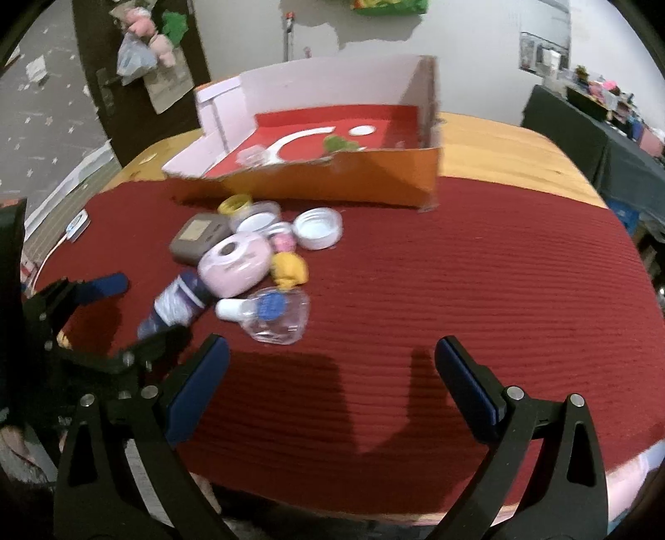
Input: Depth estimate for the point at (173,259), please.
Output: 197 mm.
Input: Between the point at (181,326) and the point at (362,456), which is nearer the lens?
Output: The point at (362,456).
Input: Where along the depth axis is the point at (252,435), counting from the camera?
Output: 104 mm.
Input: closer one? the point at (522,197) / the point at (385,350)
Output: The point at (385,350).
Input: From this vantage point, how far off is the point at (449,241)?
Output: 169 mm.
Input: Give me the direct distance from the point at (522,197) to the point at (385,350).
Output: 206 mm.
